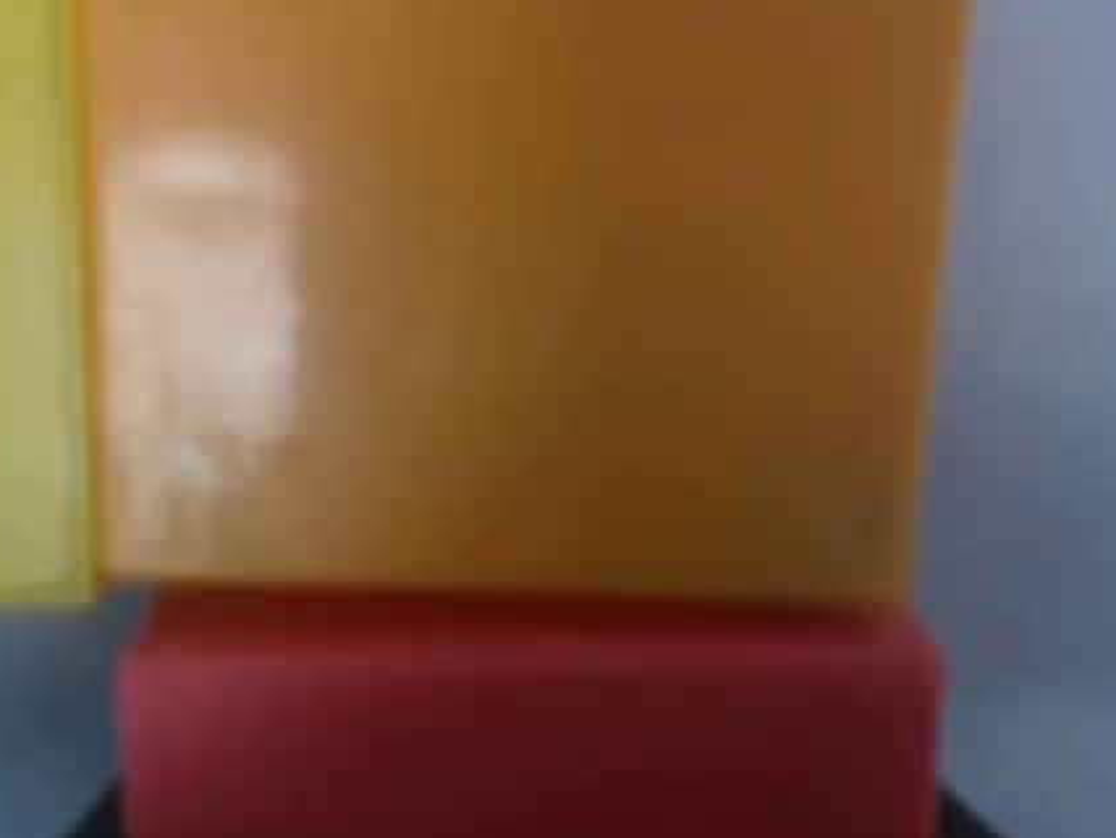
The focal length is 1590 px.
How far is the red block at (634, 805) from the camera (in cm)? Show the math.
True size ≈ 4.4 cm
Edge pixels: (127, 805), (933, 805)
Size in pixels = 933 - 127 = 806 px
Distance from the camera = focal length * true size / size in pixels = 1590 * 4.4 / 806 = 8.7 cm
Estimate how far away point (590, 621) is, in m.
0.087
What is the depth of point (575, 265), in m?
0.080
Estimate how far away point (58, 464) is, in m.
0.081
